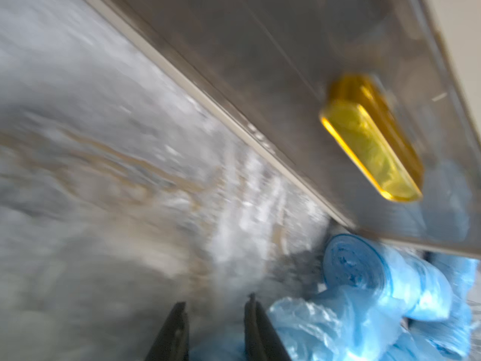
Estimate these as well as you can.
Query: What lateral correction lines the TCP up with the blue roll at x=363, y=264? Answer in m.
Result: Relative to the jaws, the side-to-side position of the blue roll at x=363, y=264 is 0.079 metres right.
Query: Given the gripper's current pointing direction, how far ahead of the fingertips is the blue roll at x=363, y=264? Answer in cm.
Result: To be level with the blue roll at x=363, y=264, the gripper must still advance 4.0 centimetres.
